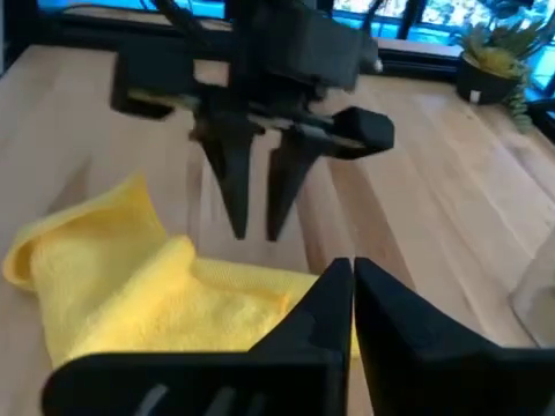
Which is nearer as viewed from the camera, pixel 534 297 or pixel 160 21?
pixel 534 297

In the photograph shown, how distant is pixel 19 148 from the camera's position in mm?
375

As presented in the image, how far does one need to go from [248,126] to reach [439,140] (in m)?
0.34

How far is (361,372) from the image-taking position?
0.25 meters

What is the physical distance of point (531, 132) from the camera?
538 millimetres

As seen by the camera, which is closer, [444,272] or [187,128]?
[444,272]

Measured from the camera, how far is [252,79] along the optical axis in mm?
219

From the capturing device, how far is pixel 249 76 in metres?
0.22

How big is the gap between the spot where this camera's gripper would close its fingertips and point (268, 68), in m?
0.14

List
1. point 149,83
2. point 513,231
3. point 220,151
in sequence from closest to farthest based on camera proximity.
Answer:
point 149,83
point 220,151
point 513,231

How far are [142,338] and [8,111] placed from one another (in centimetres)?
31.3

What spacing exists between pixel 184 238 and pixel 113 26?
41.7 cm

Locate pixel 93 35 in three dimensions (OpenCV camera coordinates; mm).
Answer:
(-251, -237, 539)

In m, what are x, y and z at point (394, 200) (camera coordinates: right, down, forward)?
(0.123, -0.008, 0.383)

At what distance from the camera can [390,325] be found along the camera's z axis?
6.7 cm

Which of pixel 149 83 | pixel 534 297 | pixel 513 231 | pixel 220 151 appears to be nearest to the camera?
pixel 149 83

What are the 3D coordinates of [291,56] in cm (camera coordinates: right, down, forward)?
(0.8, -8.3, 20.5)

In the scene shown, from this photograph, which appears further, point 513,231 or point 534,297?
point 513,231

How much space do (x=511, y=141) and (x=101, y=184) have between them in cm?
52.5

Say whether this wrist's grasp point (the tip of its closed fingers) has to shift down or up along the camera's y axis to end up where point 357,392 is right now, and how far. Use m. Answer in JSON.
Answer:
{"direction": "down", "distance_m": 0.101}

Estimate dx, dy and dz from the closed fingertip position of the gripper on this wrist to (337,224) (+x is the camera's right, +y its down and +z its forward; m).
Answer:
(0.034, -0.003, 0.240)

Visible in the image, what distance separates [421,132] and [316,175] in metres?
0.20

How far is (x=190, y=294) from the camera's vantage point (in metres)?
0.28

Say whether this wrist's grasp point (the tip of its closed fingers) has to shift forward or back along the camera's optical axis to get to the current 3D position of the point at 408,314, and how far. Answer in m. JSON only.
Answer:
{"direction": "back", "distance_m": 0.039}

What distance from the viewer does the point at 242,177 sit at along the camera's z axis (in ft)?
0.82

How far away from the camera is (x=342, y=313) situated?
7.0 cm

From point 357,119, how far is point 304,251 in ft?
0.40
